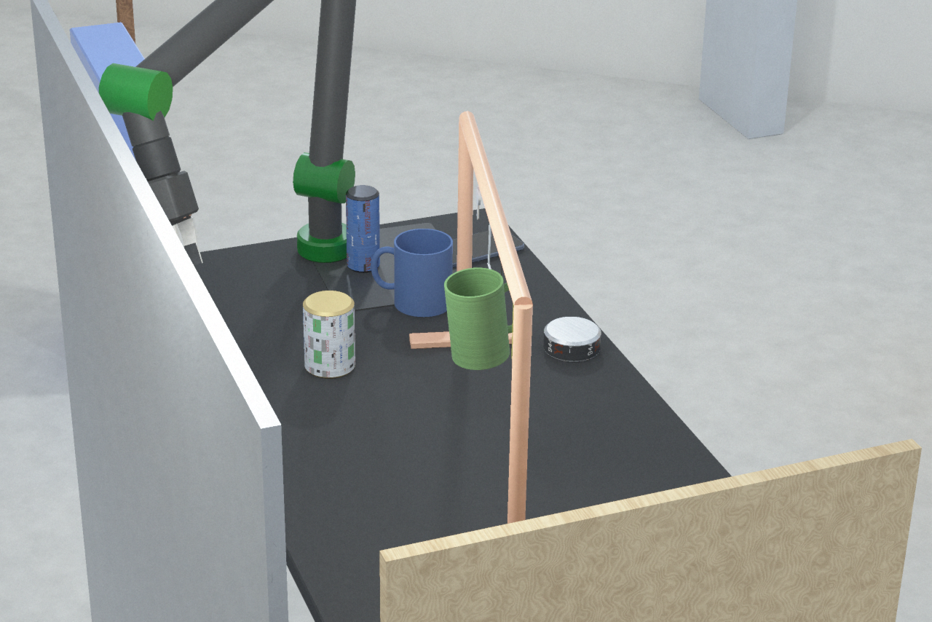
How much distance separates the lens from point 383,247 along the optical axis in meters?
2.972

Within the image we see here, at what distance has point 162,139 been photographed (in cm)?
267.7

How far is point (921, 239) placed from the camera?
515.2cm

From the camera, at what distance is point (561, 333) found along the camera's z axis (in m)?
2.867

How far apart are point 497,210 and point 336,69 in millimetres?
669

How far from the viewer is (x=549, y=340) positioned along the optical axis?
9.389 ft

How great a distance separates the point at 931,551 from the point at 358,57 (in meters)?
2.958

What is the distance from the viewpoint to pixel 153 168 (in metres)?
2.673

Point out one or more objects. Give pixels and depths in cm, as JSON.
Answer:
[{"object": "can", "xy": [362, 227], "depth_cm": 305.3}]

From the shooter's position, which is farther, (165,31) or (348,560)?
(165,31)

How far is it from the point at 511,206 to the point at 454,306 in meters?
2.891

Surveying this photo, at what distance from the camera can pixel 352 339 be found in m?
2.801

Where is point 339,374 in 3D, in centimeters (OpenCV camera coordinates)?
(-18.3, 9.2, 280.8)

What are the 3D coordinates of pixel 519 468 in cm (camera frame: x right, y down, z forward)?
(6.5, 19.2, 235.4)

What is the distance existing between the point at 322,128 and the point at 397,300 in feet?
1.000

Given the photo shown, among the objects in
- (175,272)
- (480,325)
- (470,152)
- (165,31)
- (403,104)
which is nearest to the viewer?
(175,272)

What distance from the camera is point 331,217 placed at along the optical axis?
3.106 m

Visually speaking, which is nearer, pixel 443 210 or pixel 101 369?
pixel 101 369
